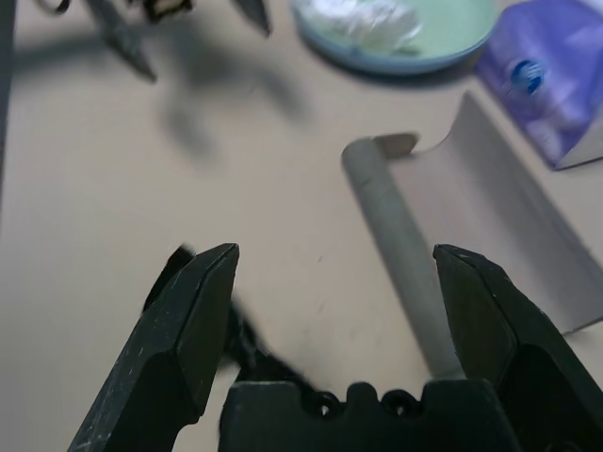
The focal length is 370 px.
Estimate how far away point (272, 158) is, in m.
0.26
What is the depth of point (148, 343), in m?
0.07
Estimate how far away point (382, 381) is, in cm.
19.0
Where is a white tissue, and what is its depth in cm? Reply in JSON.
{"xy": [383, 25], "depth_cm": 28.2}
